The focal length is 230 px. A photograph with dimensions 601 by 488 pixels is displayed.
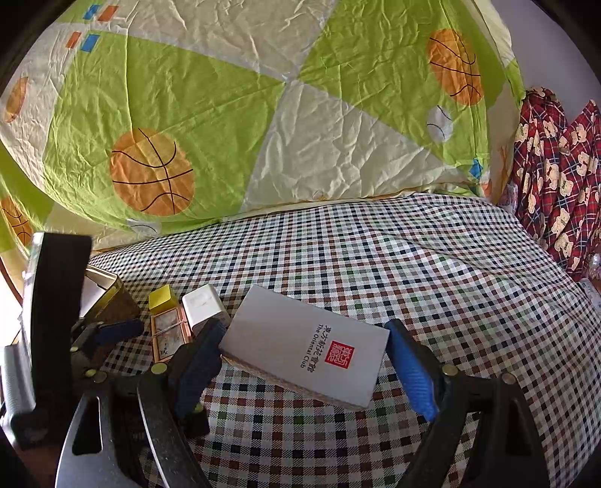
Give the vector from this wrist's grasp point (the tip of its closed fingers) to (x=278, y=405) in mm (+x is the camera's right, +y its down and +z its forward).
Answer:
(-18, 64, 5)

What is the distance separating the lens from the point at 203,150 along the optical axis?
0.283 metres

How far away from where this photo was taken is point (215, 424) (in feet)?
0.401

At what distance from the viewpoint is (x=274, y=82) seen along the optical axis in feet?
0.807

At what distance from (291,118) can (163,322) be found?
11.69 inches

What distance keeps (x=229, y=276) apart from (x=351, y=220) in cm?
18.3

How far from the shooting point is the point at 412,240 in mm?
269

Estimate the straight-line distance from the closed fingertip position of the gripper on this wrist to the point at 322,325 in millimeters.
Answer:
26

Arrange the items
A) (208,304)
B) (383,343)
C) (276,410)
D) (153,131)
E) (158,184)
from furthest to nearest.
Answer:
(158,184), (153,131), (208,304), (276,410), (383,343)

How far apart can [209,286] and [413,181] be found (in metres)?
0.352

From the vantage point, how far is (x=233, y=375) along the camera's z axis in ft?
0.513

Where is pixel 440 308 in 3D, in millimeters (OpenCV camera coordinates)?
(125, 46, 180)

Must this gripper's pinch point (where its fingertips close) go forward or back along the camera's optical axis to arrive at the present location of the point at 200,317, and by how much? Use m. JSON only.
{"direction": "forward", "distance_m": 0.040}

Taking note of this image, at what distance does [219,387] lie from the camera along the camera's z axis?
148 millimetres

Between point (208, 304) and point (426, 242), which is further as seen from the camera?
point (426, 242)

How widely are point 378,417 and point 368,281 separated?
13.5 centimetres

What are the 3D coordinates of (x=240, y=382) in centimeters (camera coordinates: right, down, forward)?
(-4.7, 9.3, 15.1)

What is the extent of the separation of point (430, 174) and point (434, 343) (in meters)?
0.310

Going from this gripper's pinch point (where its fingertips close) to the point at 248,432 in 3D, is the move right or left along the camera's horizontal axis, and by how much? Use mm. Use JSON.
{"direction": "left", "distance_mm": 37}

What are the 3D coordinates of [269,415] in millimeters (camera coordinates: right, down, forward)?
(-23, 106, 128)

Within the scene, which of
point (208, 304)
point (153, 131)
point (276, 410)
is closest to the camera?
point (276, 410)

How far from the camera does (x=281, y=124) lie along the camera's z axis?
28.2 cm

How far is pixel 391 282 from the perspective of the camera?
219mm

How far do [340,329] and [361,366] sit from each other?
2.1 centimetres

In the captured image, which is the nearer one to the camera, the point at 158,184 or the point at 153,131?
the point at 153,131

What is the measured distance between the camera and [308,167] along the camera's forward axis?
325 millimetres
